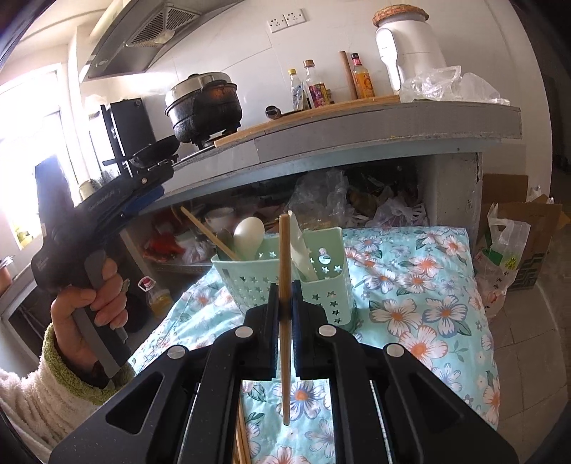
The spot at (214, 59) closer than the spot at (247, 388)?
no
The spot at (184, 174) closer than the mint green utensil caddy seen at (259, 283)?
no
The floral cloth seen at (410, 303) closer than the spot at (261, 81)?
yes
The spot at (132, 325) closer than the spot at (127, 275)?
yes
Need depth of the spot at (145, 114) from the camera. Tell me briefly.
About 111.6cm from the camera.
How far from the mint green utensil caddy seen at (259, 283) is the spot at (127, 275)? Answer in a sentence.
That's roughly 140.7cm.
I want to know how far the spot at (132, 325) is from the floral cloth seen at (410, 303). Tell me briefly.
About 143.5cm, straight-line.
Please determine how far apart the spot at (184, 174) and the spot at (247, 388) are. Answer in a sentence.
It's about 54.0cm.
